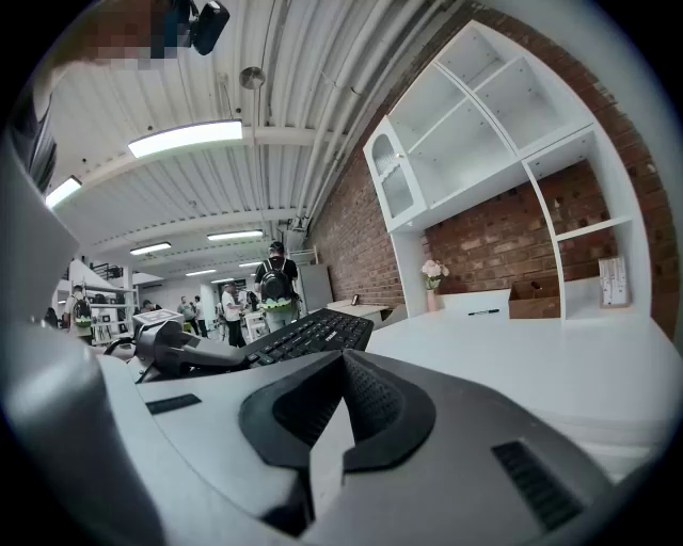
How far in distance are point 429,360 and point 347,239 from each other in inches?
76.75

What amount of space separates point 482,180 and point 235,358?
813 mm

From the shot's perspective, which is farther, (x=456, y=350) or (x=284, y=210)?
(x=284, y=210)

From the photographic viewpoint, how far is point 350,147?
169.9cm

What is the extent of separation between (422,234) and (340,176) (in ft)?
5.29

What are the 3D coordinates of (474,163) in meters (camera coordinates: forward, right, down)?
(0.590, 0.657, -0.541)

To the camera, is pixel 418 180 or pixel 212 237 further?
pixel 212 237

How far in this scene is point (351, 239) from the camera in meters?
2.11

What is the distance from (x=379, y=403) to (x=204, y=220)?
165.20 inches

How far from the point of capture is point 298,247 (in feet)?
15.03

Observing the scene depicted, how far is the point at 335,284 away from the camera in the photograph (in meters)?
2.91

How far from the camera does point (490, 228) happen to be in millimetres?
655

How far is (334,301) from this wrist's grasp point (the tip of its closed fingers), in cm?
300.9

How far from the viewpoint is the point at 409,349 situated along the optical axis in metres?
0.52

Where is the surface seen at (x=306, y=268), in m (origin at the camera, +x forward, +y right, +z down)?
(2.888, -0.674, -0.051)

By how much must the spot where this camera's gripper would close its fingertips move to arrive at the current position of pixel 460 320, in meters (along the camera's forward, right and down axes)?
(0.530, 0.547, 0.177)

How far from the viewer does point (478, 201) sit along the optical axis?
1.988 feet

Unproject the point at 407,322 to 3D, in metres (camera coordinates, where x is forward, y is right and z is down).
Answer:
(0.822, 0.343, 0.281)

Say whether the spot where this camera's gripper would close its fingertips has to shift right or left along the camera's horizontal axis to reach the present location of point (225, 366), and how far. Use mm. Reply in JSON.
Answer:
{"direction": "left", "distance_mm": 140}

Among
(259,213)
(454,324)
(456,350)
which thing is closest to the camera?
(456,350)

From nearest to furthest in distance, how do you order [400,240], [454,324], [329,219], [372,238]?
[454,324] < [400,240] < [372,238] < [329,219]

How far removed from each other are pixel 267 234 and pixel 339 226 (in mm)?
2615

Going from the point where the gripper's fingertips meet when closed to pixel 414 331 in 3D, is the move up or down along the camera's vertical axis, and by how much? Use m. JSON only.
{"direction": "down", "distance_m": 0.222}

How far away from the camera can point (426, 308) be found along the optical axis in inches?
36.85

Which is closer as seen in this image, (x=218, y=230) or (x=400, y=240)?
(x=400, y=240)

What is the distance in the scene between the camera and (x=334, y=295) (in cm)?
303.2

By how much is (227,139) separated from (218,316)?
2885 mm
